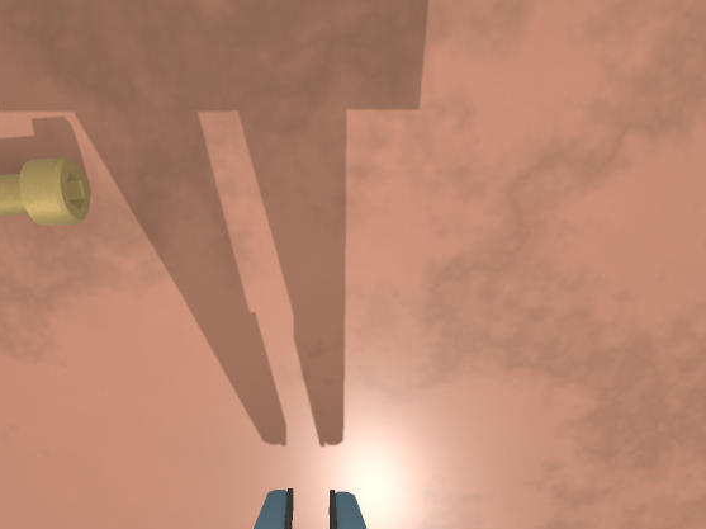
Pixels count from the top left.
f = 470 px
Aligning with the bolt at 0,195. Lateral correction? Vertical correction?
2.9 in to the left and 3.3 in up
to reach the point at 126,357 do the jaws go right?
no
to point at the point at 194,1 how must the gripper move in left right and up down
1.1 in to the left and 4.9 in up
